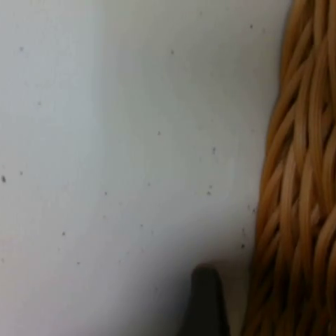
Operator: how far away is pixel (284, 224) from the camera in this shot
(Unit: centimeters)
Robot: 11 centimeters.
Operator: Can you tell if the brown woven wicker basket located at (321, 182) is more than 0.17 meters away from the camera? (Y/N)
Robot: N.
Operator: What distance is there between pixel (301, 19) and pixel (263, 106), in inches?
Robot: 1 inch.
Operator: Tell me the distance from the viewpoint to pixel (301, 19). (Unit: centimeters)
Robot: 11 centimeters.
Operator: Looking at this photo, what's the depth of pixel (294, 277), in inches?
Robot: 4 inches.
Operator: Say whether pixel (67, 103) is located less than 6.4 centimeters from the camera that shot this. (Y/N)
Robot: N.
